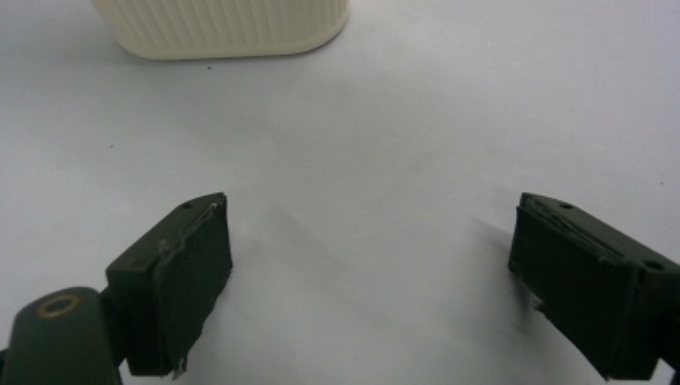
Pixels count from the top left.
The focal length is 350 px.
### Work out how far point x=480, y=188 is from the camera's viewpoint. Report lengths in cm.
11.2

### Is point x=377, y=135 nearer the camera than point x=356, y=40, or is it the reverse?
point x=377, y=135

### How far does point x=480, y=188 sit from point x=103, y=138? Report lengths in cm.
12.9

